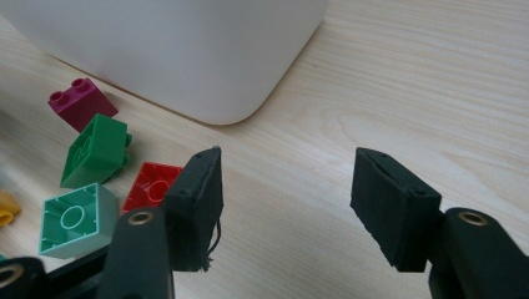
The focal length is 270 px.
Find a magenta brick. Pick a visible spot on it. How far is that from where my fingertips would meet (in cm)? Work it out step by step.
Where the fingertips would meet: pixel (285, 165), depth: about 11.2 cm
Magenta brick: pixel (77, 102), depth: about 18.7 cm
Forward = object depth - fingertip depth = 18.7 - 11.2 = 7.5 cm
Right of the fingertips: about -13.8 cm
Down from the fingertips: about -3.9 cm
Distance = sqrt(forward^2 + right^2 + down^2) = sqrt(7.5^2 + (-13.8)^2 + (-3.9)^2) = 16.2 cm
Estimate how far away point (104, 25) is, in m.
0.148
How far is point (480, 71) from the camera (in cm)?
20.5
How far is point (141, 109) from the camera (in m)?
0.215
